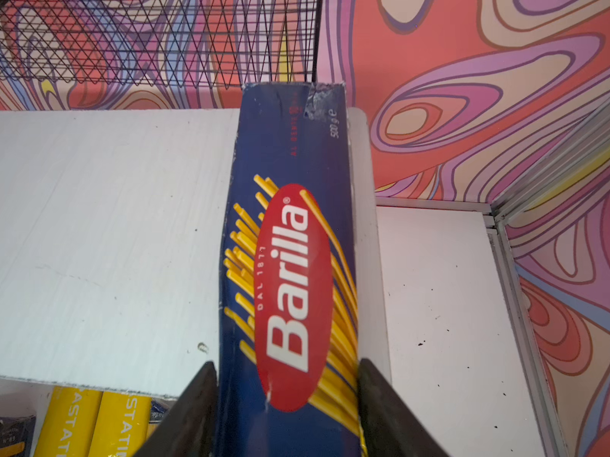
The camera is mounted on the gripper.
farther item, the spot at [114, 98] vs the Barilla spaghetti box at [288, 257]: the spot at [114, 98]
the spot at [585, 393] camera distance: 42.8 cm
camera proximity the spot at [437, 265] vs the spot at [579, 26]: the spot at [579, 26]
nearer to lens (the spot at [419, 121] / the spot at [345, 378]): the spot at [345, 378]
